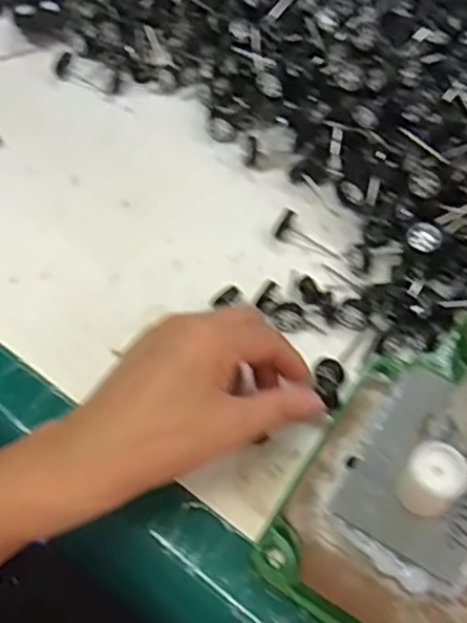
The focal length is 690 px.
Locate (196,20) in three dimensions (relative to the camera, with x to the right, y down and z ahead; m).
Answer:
(-0.030, -0.233, 0.557)

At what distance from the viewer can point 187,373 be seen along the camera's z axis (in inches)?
12.63

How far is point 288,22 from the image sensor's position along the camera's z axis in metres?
0.51

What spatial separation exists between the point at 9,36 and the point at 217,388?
405mm

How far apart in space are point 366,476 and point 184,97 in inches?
13.18

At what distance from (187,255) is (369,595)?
9.17 inches

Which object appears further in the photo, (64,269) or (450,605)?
(64,269)

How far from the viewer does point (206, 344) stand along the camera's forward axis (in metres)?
0.33

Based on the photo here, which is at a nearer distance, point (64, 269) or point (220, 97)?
point (64, 269)

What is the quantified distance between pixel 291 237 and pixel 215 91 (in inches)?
5.61

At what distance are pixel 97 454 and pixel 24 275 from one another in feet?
0.56

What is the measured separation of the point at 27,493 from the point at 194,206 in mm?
235

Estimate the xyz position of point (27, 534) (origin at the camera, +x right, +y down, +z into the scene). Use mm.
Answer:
(-93, 101, 306)

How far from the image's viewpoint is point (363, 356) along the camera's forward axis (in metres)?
0.42

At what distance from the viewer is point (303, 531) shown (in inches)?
12.98

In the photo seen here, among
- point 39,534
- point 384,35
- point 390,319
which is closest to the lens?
point 39,534

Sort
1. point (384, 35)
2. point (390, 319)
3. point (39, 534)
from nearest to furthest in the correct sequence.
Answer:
point (39, 534)
point (390, 319)
point (384, 35)

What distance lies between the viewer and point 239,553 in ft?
1.15

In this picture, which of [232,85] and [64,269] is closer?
[64,269]

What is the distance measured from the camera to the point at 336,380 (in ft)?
1.30

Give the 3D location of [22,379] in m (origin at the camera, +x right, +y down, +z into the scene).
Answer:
(-0.124, 0.040, 0.400)

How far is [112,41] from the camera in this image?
0.56 meters

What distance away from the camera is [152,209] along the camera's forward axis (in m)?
0.47
